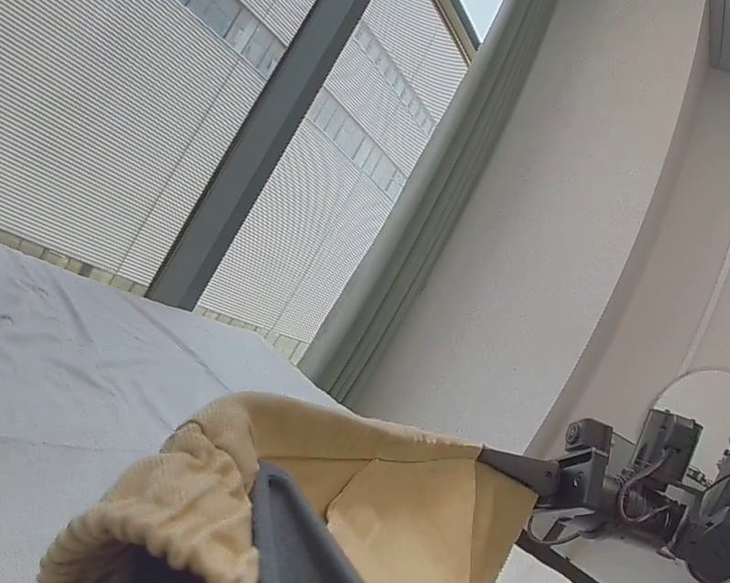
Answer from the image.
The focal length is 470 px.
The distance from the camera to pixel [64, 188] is 1068 mm.
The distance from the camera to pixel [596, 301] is 1969 mm.
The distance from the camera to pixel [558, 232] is 2101 mm.
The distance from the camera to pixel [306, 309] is 1960 mm.
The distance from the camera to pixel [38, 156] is 971 mm.
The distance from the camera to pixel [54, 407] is 500 mm.
